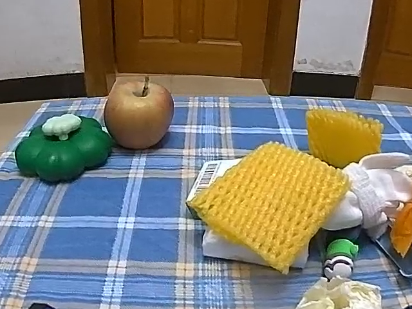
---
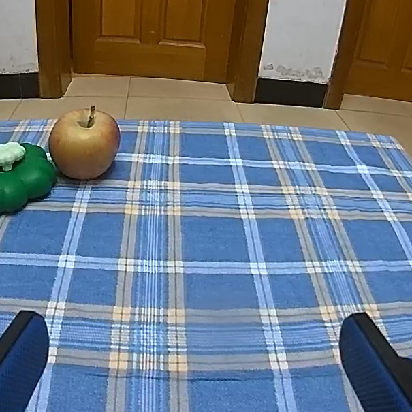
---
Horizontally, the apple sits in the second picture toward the left.
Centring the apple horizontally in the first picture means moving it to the right.
